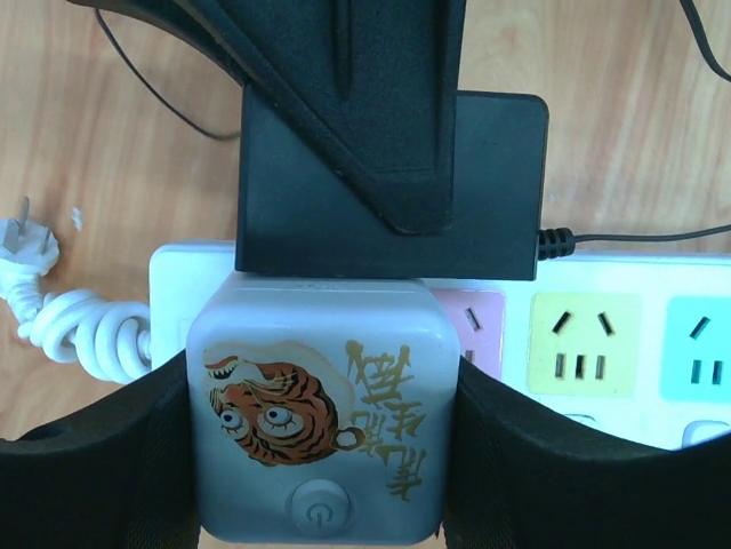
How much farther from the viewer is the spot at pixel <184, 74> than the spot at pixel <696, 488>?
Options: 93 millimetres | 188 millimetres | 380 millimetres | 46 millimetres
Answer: 188 millimetres
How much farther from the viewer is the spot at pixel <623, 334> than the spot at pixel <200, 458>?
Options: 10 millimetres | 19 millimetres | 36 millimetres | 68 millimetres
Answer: 68 millimetres
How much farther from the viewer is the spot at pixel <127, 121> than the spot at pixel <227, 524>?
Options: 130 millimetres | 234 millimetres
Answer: 130 millimetres
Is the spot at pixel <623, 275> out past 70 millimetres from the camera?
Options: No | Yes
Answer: Yes
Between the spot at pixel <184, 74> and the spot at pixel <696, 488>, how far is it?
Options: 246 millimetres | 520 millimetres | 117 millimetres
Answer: 246 millimetres
